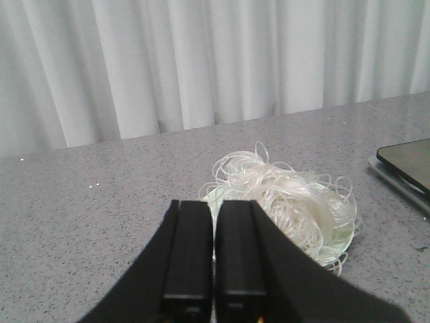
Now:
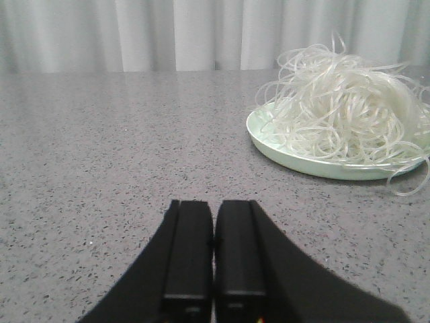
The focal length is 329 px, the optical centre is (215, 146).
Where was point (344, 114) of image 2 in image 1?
hidden
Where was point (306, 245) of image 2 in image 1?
out of view
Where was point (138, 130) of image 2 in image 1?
[91, 241]
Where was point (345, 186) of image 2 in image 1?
hidden
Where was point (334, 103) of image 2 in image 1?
hidden
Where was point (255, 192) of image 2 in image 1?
hidden
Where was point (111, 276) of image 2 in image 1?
out of view
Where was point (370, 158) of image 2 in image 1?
hidden
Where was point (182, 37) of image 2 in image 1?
[123, 108]
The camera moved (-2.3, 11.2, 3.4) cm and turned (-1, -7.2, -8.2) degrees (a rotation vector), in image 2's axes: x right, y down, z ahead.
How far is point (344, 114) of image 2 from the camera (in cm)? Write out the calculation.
In image 1: hidden, so can't triangulate
Depth: about 28.3 cm
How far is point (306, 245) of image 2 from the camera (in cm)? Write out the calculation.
In image 1: out of view, so can't triangulate
Depth: about 21.8 cm
